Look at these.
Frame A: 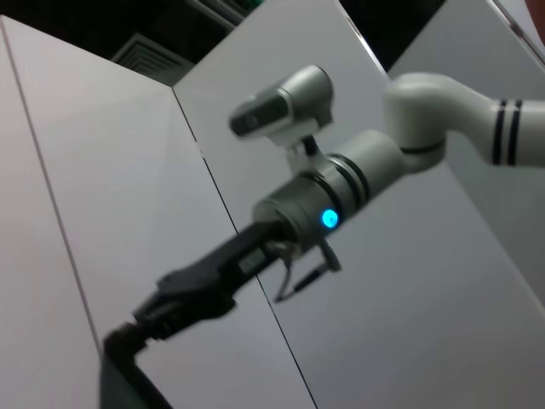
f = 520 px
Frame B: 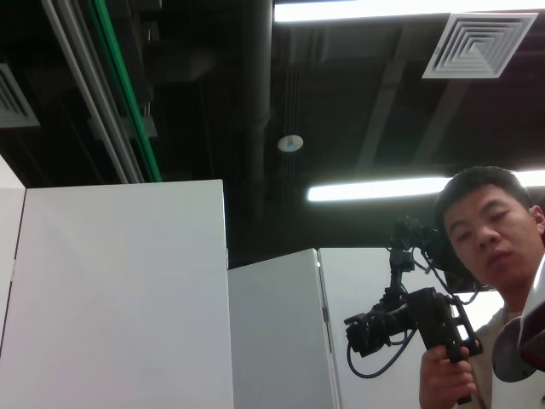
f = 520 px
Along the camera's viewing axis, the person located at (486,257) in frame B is 93.5 centimetres out.
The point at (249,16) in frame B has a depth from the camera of 256.3 centimetres.
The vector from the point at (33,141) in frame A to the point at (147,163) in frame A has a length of 21.4 centimetres.
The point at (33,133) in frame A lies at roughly 73.8 centimetres from the camera.
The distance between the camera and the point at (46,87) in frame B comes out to 261.4 centimetres.
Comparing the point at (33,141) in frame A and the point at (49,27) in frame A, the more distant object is the point at (49,27) in frame A.
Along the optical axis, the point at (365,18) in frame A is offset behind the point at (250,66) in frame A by 300.8 centimetres.
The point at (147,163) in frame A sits 90.9 centimetres from the camera.
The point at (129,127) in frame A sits 92.7 centimetres from the camera.
